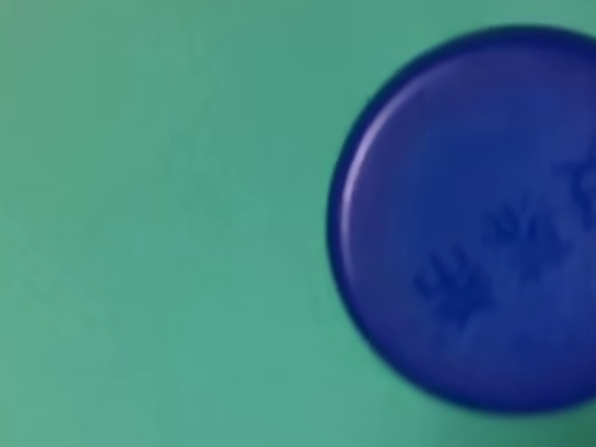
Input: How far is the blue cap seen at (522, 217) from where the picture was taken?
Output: about 15.1 centimeters
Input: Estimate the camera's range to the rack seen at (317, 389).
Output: not visible
